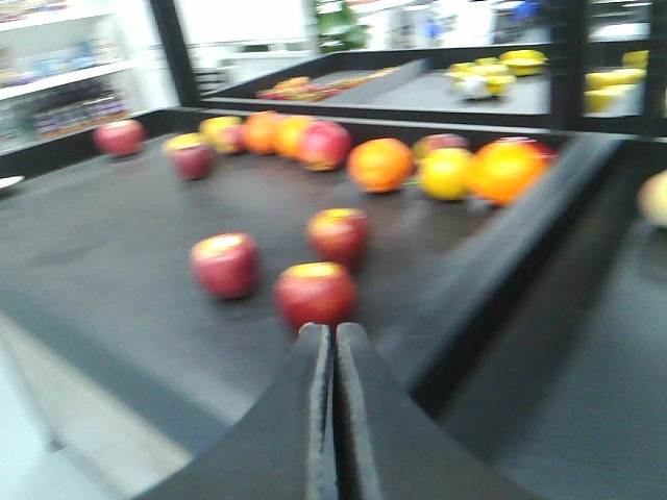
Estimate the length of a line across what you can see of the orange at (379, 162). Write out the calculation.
Actual size ≈ 8.8 cm
Edges: (376, 140), (384, 190)
Size in pixels = √((384 - 376)² + (190 - 140)²) = 51 px
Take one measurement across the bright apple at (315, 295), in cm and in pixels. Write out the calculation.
Actual size ≈ 8.2 cm
Edges: (276, 297), (355, 293)
Size in pixels = √((355 - 276)² + (297 - 293)²) = 79 px
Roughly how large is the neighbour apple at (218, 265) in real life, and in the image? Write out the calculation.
Actual size ≈ 7.8 cm
Edges: (192, 268), (257, 263)
Size in pixels = √((257 - 192)² + (268 - 263)²) = 65 px
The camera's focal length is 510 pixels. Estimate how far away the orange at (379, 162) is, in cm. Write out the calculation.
Distance from the camera = focal length · actual size / size in pixels = 510 · 8.8 / 51 = 88.0 cm
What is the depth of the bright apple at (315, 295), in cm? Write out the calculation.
Distance from the camera = focal length · actual size / size in pixels = 510 · 8.2 / 79 = 52.9 cm
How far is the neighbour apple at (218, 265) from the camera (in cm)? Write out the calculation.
Distance from the camera = focal length · actual size / size in pixels = 510 · 7.8 / 65 = 61.2 cm
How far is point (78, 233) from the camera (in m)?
0.913
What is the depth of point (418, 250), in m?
0.708
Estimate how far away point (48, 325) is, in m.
0.593
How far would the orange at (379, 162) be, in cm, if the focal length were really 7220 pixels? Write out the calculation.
Distance from the camera = focal length · actual size / size in pixels = 7220 · 8.8 / 51 = 1245.8 cm
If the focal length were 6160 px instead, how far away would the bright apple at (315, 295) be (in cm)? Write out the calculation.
Distance from the camera = focal length · actual size / size in pixels = 6160 · 8.2 / 79 = 639.4 cm
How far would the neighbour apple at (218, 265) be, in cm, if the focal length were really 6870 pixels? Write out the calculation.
Distance from the camera = focal length · actual size / size in pixels = 6870 · 7.8 / 65 = 824.4 cm
